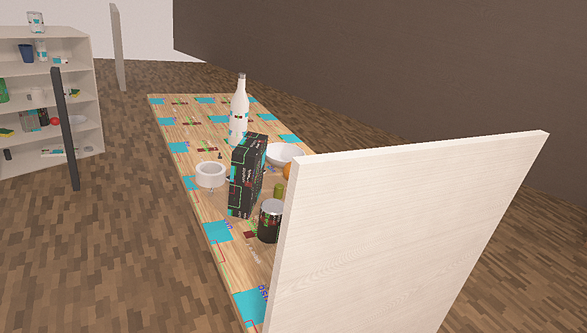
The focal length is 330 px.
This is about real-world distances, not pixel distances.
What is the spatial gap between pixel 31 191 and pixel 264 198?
1.719 metres

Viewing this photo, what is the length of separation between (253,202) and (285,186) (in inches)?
7.55

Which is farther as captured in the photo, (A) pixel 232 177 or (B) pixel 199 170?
(B) pixel 199 170

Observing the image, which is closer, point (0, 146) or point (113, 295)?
point (113, 295)

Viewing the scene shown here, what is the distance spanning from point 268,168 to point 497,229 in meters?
2.004

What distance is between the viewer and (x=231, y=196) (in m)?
0.988

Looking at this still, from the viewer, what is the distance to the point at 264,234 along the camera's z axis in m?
0.922

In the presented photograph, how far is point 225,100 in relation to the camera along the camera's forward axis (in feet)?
6.230

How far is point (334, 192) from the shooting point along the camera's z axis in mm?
472

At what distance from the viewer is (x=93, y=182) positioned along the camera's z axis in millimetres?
2189

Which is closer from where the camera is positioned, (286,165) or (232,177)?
(232,177)

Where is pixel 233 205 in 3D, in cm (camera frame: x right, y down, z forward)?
(-17.9, 11.7, 100.2)

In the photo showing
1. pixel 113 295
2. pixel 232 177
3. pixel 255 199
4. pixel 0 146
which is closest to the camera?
pixel 232 177

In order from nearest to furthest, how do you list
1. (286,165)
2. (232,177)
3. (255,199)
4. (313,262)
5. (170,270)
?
(313,262), (232,177), (255,199), (286,165), (170,270)

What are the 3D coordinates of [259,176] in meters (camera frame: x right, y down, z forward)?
(-0.106, 0.032, 1.060)

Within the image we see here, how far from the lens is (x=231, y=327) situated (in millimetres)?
1450

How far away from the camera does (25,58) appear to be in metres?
2.089

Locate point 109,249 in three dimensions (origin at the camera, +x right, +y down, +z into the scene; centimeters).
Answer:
(-94.5, 42.5, 172.2)

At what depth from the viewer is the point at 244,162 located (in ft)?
3.041

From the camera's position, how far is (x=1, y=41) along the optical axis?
2023mm

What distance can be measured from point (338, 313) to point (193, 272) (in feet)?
3.943

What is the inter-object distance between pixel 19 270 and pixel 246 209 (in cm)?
127.8

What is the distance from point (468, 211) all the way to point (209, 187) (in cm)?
78.0
